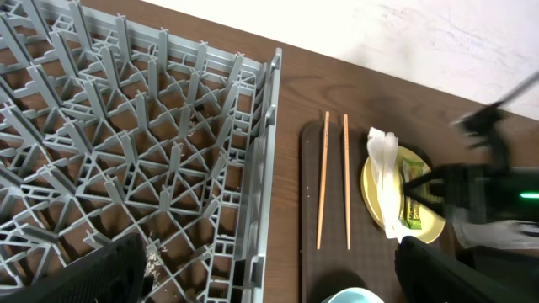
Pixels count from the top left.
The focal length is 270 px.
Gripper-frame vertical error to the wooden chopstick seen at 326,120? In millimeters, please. Down: 96 millimeters
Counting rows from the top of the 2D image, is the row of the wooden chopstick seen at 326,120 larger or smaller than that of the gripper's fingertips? Smaller
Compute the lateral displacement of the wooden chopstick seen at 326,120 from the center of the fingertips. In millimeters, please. Right: 99 millimeters
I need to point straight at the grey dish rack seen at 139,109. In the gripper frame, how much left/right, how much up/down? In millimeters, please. Left: 164 millimeters; down: 30 millimeters
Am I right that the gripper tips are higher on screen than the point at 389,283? Yes
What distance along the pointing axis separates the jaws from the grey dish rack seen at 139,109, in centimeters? 25.5 centimeters
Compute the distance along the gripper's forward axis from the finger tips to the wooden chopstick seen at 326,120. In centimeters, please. 40.0 centimeters
